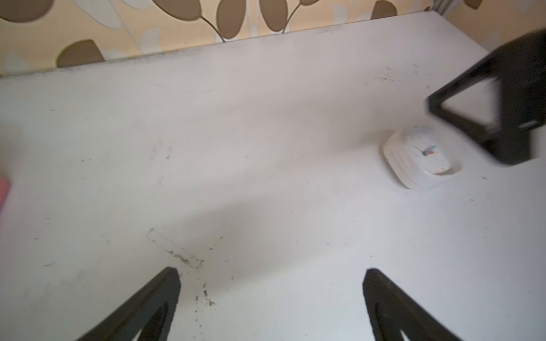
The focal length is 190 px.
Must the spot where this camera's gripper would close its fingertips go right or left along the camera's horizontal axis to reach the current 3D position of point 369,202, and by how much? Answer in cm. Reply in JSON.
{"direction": "right", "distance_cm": 14.5}

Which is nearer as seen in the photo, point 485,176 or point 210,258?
point 210,258

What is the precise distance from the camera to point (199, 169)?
0.979 ft

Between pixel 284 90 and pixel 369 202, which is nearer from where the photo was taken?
pixel 369 202

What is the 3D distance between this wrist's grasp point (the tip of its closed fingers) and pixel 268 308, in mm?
161

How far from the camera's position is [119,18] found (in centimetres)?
38.6

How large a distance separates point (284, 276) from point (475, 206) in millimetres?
305

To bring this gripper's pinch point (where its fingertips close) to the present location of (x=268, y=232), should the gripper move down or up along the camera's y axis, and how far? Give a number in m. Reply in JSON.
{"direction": "down", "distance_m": 0.029}

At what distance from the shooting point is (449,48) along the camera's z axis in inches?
18.73

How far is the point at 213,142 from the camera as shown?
322 mm

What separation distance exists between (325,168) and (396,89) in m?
0.25

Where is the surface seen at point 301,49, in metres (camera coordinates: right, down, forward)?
(0.070, -0.269, 0.454)

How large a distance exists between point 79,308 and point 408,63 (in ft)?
2.27

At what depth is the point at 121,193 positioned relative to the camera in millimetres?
278

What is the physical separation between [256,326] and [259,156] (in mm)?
210

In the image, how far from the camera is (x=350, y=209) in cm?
27.7

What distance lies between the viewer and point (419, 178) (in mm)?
275

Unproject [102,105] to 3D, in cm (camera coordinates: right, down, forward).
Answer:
(-31.4, -11.1, 35.3)

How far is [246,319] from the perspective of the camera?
8.50 inches

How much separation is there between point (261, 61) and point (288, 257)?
380mm

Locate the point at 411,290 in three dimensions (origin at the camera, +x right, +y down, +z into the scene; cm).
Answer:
(17.1, 14.0, 23.4)

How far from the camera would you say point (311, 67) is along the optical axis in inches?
16.62

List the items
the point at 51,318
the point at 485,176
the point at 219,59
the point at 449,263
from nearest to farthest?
the point at 51,318
the point at 449,263
the point at 485,176
the point at 219,59

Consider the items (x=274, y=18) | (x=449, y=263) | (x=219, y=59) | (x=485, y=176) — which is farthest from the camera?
(x=274, y=18)

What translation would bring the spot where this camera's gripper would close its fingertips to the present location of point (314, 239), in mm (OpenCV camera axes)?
(57, 38, 161)

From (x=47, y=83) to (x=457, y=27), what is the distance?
1.04 m
